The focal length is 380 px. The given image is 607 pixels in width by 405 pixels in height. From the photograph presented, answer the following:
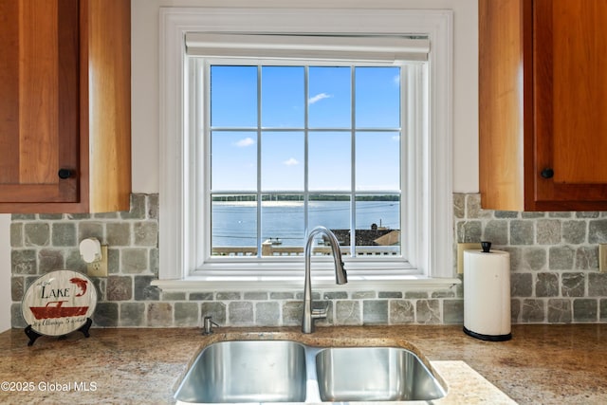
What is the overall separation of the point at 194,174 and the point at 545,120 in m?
1.31

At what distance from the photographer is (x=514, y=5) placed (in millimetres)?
1264

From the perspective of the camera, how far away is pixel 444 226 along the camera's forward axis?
153cm

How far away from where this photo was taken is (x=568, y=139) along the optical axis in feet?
3.95

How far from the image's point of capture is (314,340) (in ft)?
4.54

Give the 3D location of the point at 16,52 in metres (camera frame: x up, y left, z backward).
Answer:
(0.46, 0.89, -1.17)

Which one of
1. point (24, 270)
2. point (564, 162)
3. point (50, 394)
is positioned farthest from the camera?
point (24, 270)

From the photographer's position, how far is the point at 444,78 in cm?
153

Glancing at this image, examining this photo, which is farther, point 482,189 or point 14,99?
point 482,189

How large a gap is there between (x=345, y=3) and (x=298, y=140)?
1.92 feet

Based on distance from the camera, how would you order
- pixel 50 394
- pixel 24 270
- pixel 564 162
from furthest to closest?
pixel 24 270 > pixel 564 162 > pixel 50 394

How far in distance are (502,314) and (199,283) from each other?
114cm

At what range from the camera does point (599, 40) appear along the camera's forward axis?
1207mm

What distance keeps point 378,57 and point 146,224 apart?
116cm

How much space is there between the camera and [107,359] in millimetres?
1215

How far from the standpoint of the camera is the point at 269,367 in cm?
139

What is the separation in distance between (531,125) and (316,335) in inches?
40.9

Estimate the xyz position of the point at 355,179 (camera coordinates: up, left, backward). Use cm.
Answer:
(10, -23, -169)

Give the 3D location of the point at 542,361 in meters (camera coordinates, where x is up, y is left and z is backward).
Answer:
(-0.50, -0.76, -1.19)

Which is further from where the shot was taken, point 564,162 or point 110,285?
point 110,285

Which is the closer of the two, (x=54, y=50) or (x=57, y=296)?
(x=54, y=50)

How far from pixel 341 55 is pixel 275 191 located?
0.63 m

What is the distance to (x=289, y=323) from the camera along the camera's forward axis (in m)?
1.52
